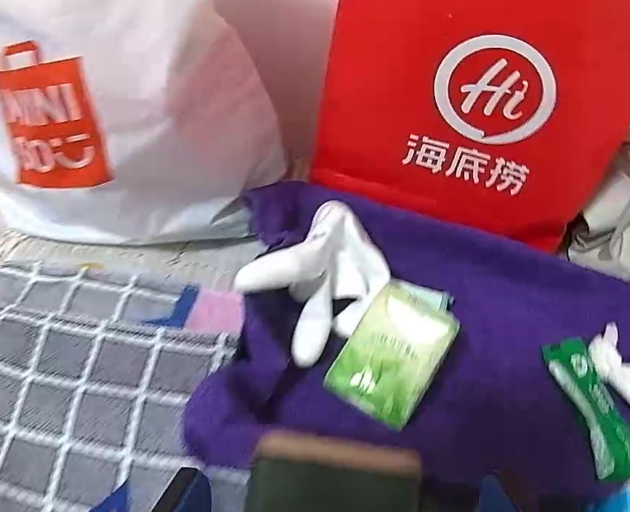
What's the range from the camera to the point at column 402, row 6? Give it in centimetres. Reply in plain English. The camera's distance to the point at column 402, row 6 comes out to 25.2 cm.
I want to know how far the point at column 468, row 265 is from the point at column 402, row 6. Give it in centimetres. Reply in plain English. Between the point at column 468, row 265 and the point at column 402, row 6, the distance is 21.4 cm.
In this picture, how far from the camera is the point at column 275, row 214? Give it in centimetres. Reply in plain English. The range from the camera to the point at column 275, row 214 is 31.8 cm.
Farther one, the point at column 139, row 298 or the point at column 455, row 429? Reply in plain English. From the camera's viewpoint, the farther of the point at column 139, row 298 and the point at column 455, row 429 is the point at column 139, row 298.
